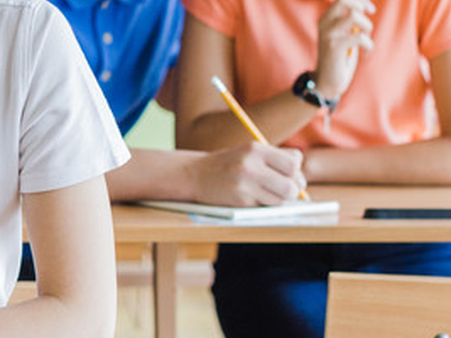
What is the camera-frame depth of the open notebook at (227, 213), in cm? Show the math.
Edge pixels: (144, 207), (340, 206)
True size parallel to the image plane ≈ 28.3 cm
Apparent size = sqrt((340 - 144)^2 + (207 - 206)^2) = 196 px
Focal length ≈ 1310 px
Depth = focal length * true size / apparent size = 1310 * 28.3 / 196 = 189.1 cm
